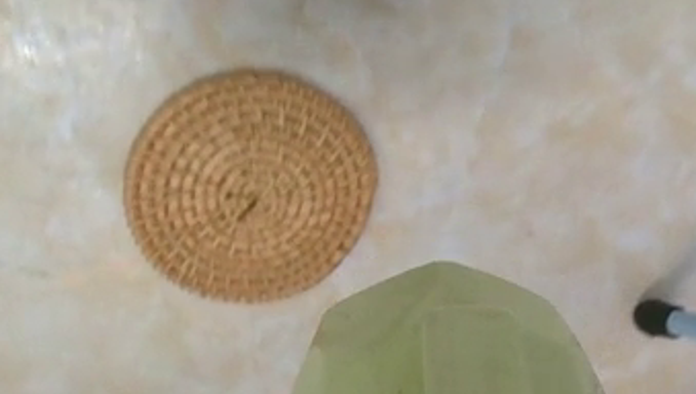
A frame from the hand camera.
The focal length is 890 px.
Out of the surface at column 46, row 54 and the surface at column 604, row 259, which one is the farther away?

The surface at column 604, row 259

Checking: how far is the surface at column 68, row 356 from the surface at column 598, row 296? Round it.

10 inches

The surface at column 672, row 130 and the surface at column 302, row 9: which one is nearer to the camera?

The surface at column 302, row 9

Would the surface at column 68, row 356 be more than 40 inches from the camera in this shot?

Nope

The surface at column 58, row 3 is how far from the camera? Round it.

13 inches

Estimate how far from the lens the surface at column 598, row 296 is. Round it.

17 inches

